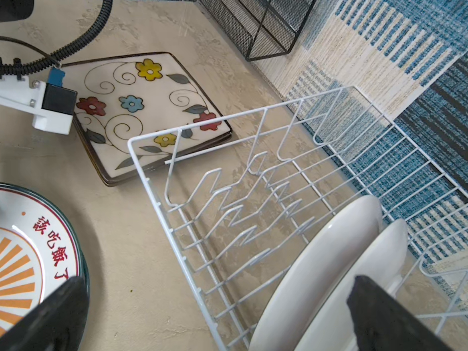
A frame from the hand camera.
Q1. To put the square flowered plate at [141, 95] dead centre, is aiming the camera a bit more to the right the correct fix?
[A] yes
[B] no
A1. [B]

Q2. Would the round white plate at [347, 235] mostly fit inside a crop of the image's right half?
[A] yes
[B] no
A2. [A]

